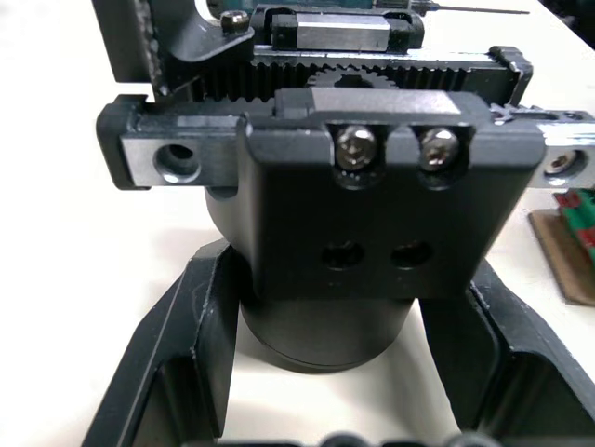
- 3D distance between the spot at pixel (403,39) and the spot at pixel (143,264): 9cm.
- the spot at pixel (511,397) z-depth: 6cm.
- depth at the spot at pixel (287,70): 6cm.
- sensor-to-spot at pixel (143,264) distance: 11cm.
